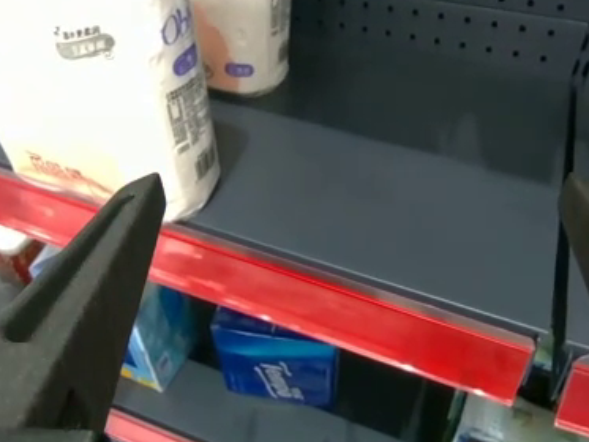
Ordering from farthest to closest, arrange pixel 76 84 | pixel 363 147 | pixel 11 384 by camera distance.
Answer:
pixel 363 147 → pixel 76 84 → pixel 11 384

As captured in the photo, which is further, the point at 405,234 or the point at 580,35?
the point at 580,35

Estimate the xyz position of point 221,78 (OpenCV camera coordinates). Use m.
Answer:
(-0.061, -0.121, 0.436)

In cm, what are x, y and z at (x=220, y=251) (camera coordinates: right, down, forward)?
(-4.7, 1.9, 32.9)

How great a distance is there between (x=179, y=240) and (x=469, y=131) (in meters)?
0.229

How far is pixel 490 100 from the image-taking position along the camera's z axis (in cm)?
42.3

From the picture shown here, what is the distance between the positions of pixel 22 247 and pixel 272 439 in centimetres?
46.1

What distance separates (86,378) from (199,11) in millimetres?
371

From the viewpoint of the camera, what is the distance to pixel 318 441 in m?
0.618

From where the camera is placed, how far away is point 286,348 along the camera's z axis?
552mm

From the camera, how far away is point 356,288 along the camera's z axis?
0.301 metres

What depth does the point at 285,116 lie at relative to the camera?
0.412m

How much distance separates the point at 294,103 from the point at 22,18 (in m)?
0.216

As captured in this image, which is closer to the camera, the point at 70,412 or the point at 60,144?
the point at 70,412

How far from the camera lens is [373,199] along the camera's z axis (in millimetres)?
343

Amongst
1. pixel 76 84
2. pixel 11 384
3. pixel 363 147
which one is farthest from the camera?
pixel 363 147

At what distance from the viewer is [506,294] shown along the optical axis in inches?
11.46

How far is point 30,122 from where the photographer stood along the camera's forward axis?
31.2 centimetres

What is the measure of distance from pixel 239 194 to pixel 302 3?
26.1 centimetres

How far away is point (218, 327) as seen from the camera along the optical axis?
0.565m

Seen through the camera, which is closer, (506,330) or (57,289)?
(57,289)

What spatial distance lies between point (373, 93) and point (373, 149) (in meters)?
0.076

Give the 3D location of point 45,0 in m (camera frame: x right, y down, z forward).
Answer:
(-0.117, -0.104, 0.245)
